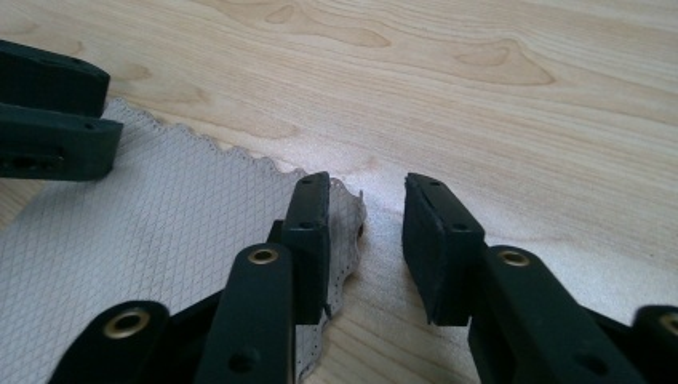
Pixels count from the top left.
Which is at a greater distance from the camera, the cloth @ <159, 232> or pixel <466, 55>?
Pixel <466, 55> is farther.
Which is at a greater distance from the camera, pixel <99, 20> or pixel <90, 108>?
Pixel <99, 20> is farther.
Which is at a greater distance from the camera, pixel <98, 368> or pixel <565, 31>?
Pixel <565, 31> is farther.
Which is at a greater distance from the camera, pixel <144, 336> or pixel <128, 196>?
Pixel <128, 196> is farther.
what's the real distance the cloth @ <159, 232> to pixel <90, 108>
Roughly 0.073 m in a straight line.
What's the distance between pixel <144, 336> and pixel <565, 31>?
My estimate is 0.178 m.
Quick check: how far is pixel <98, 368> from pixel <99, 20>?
It's about 0.209 m.
